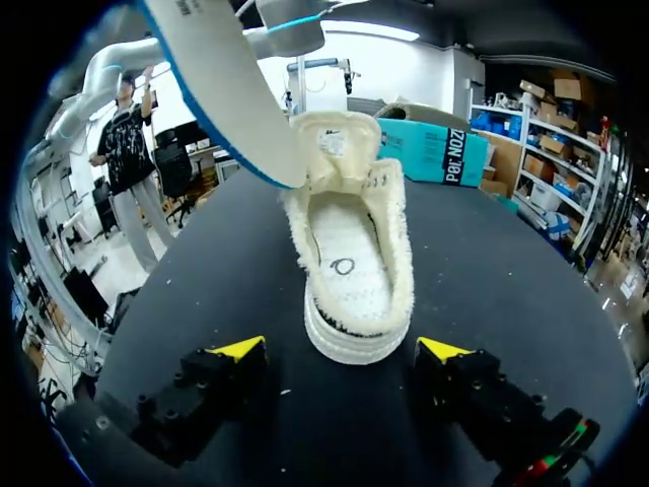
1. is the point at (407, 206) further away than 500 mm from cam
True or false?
False.
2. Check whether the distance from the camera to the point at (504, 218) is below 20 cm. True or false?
False.
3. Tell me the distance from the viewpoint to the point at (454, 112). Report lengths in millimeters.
2629
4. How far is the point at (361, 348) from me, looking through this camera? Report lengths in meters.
0.117
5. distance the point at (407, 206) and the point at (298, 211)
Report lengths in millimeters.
246
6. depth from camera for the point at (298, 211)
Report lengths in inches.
5.9
